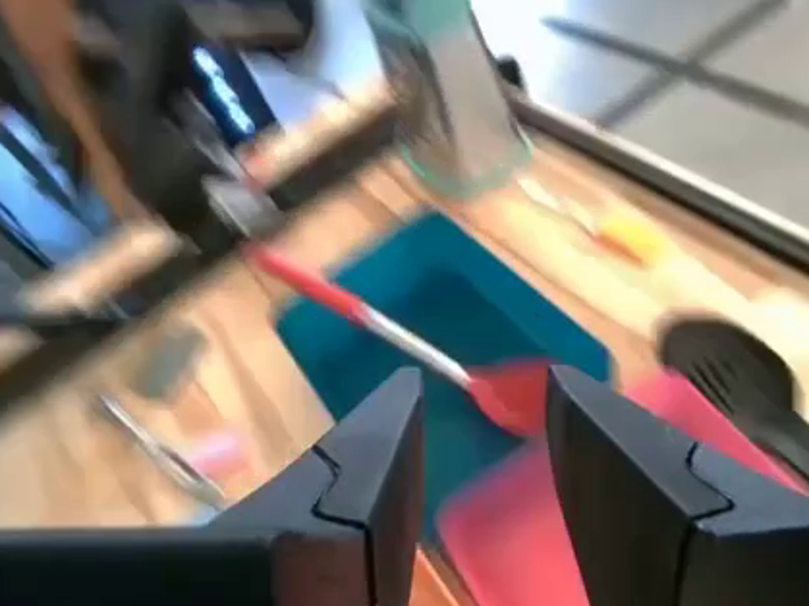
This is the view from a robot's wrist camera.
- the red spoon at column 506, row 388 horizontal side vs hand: right
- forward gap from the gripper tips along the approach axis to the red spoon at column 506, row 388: 0.34 m
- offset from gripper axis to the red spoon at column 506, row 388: right by 0.04 m, down by 0.19 m
